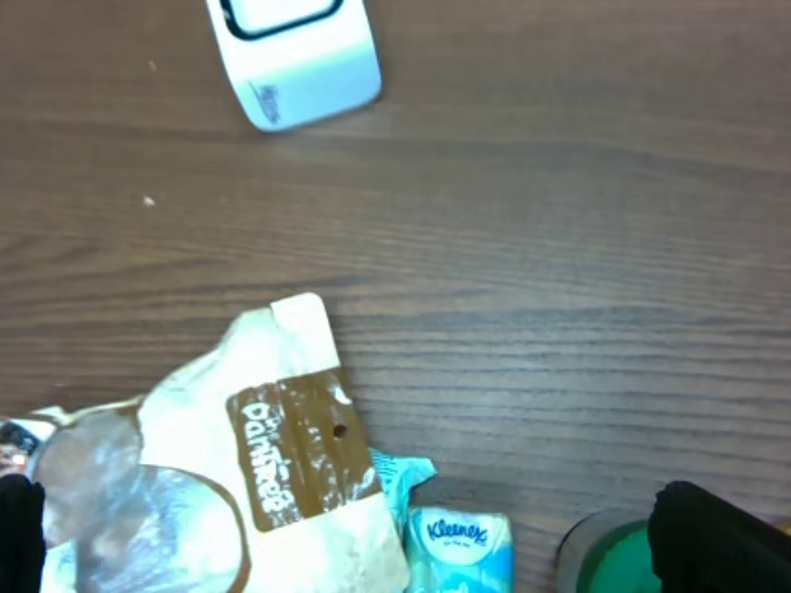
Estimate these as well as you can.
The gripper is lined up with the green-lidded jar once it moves 9.4 cm to the right and 12.7 cm down.
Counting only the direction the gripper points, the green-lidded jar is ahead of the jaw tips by 8.9 cm.
